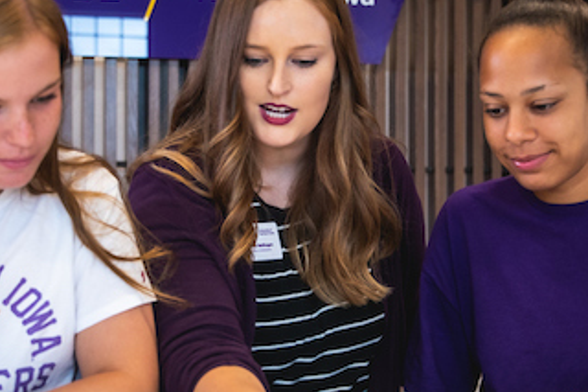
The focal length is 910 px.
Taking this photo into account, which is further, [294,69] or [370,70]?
[370,70]

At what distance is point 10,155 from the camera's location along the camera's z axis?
52.9 inches

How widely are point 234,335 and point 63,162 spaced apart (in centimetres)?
44

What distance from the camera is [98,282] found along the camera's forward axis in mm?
1435

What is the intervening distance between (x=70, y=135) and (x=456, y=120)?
5.63 feet

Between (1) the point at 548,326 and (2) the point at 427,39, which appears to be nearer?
(1) the point at 548,326

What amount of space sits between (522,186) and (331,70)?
1.45 feet

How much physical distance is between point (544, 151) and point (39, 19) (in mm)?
903

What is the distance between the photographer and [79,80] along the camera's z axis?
380cm

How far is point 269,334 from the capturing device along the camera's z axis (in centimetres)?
170

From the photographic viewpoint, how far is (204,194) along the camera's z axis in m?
1.66

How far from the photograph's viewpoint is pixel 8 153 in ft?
4.41

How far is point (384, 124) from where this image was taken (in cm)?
409

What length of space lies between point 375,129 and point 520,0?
389 millimetres

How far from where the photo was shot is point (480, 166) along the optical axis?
4.19 metres

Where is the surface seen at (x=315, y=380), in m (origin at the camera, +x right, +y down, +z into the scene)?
(0.04, 0.35, 1.72)

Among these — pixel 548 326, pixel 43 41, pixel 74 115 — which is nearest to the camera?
pixel 43 41

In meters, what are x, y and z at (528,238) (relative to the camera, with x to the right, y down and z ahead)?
(0.44, 0.08, 1.72)

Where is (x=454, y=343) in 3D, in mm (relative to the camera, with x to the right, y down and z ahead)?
(311, 285, 1753)

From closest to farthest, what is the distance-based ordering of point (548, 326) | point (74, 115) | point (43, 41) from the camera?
point (43, 41) → point (548, 326) → point (74, 115)

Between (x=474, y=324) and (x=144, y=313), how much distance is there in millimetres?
662

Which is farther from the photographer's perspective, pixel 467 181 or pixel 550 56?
pixel 467 181

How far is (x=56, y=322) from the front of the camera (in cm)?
141
